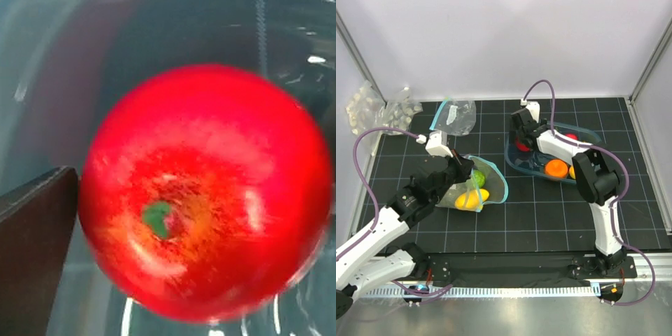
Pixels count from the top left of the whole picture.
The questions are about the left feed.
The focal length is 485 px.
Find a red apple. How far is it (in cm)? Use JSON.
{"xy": [206, 191], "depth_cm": 12.5}
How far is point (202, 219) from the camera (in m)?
0.125
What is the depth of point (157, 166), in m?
0.127
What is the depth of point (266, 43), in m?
0.193
